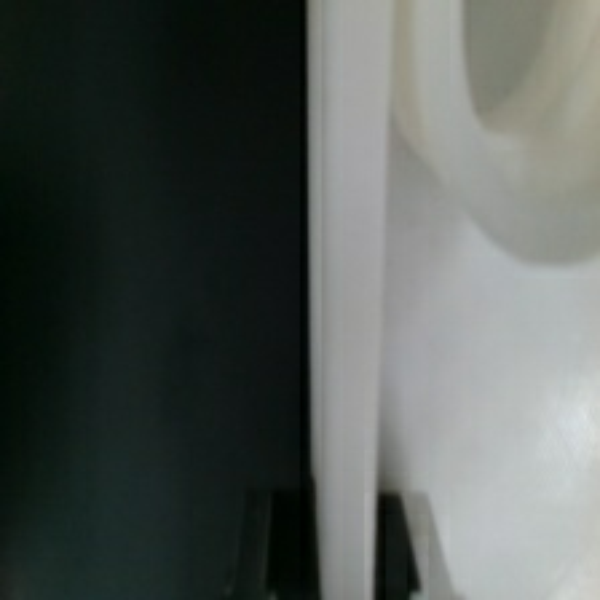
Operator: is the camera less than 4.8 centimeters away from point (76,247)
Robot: No.
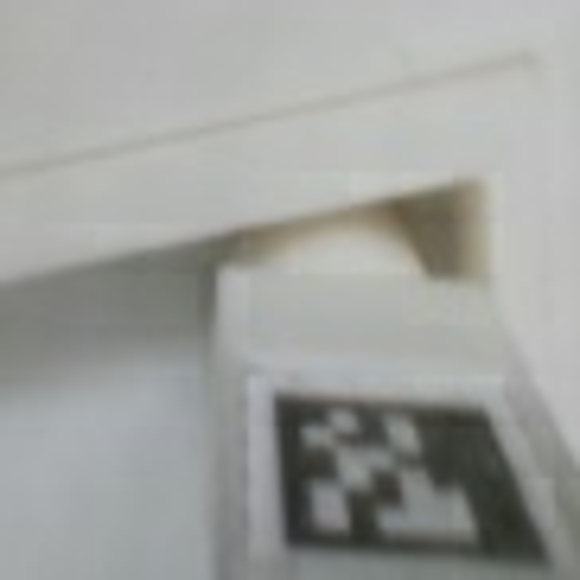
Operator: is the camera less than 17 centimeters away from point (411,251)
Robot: Yes.
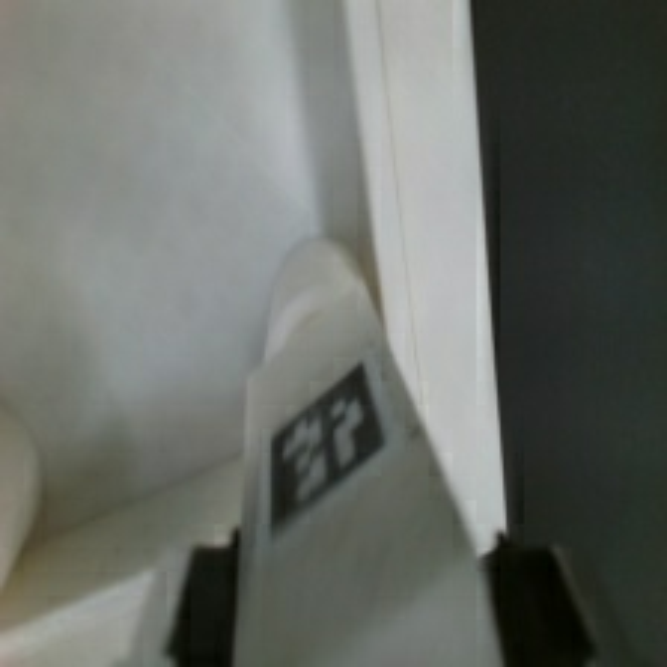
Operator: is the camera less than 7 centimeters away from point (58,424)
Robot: No.
